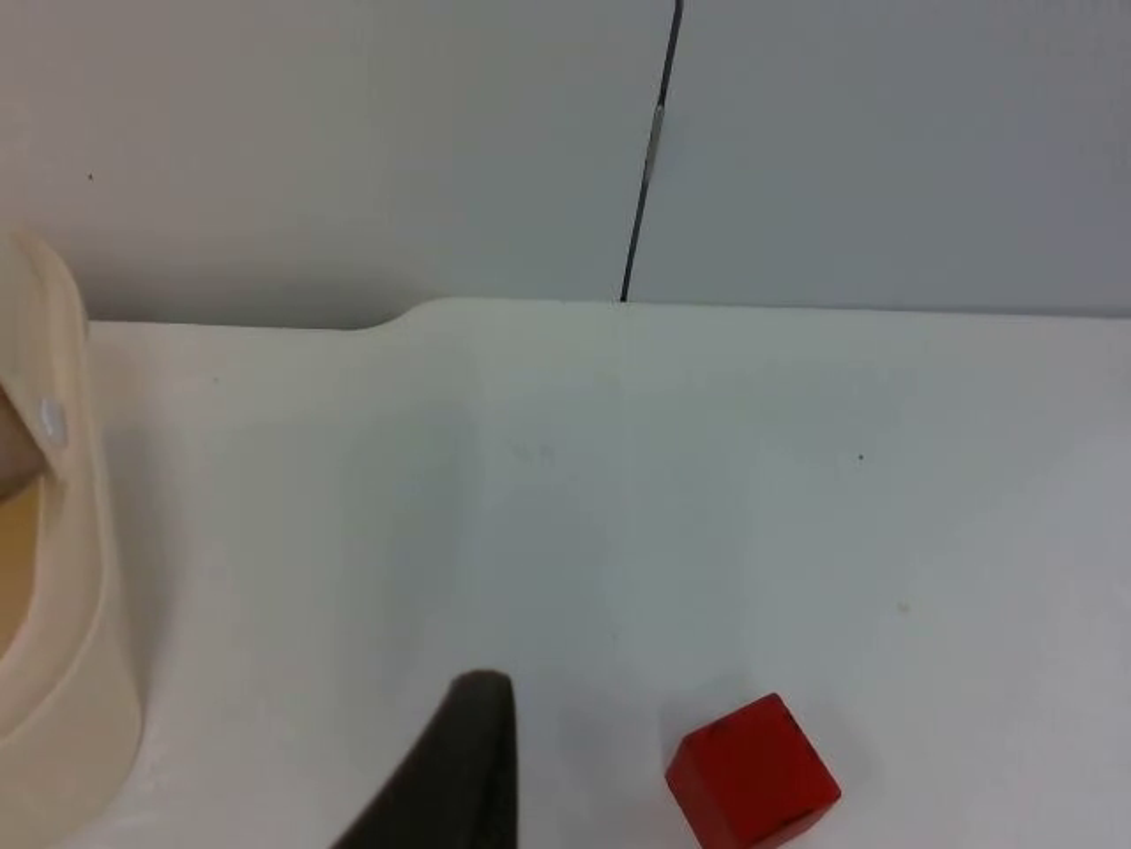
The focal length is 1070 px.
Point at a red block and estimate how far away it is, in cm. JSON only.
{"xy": [751, 775], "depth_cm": 45.0}
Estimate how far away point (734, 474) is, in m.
0.60
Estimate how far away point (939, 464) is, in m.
0.62
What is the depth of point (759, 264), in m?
0.66
